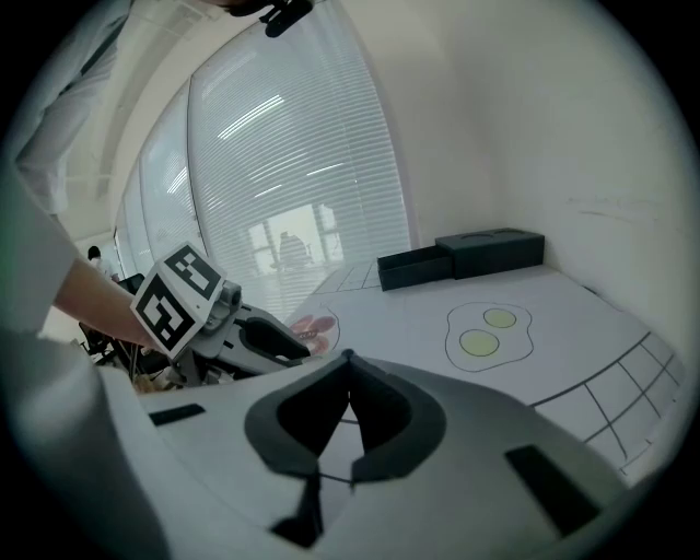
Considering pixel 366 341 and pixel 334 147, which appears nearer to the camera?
pixel 366 341

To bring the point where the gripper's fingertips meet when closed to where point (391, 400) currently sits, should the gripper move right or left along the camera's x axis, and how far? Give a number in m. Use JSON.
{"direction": "right", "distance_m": 0.023}

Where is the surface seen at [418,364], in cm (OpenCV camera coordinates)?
(7.6, 9.6, 16.4)

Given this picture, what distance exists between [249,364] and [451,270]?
381 millimetres

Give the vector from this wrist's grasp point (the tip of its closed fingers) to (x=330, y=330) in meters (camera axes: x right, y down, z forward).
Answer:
(-0.025, 0.035, 0.162)

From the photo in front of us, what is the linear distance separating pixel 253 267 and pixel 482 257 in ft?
2.925

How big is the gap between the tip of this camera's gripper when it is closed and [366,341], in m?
0.126

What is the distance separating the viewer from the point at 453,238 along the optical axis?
376mm

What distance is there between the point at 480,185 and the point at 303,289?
0.796 m

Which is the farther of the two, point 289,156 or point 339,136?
point 289,156

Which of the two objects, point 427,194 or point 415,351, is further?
point 427,194

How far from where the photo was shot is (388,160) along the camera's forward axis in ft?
1.594

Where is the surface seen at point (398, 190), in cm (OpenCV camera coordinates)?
(16.6, -30.0, 51.5)

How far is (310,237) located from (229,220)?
0.463 meters

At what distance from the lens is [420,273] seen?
0.335m

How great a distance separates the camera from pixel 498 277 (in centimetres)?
27.2

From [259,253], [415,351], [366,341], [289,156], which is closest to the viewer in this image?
[415,351]

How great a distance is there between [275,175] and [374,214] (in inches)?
17.45

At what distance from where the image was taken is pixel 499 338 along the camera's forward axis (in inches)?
5.98

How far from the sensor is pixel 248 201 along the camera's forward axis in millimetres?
642

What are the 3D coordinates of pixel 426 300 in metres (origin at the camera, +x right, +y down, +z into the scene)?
(0.137, 0.040, 0.281)

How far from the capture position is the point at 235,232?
70.9 cm

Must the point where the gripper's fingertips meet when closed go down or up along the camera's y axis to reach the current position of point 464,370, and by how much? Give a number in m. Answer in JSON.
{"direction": "down", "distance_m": 0.042}

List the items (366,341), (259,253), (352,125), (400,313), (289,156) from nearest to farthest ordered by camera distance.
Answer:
(366,341) → (400,313) → (352,125) → (289,156) → (259,253)

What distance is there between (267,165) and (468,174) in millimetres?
760

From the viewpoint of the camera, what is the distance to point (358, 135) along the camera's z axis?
475mm

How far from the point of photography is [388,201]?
0.537 m
